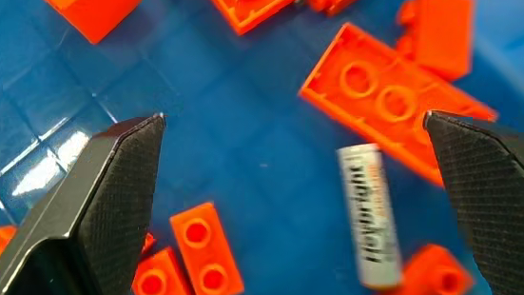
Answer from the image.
[request] Can I get the width of the battery at pixel [371, 227] (mm)? Leave out the unit.
[reply] 13
[request] camera to the battery at pixel [371, 227] distance pls
(in mm) Leave out the unit.
[reply] 121
[request] how long is the thing, the battery at pixel [371, 227]
(in mm) Leave out the unit.
[reply] 46
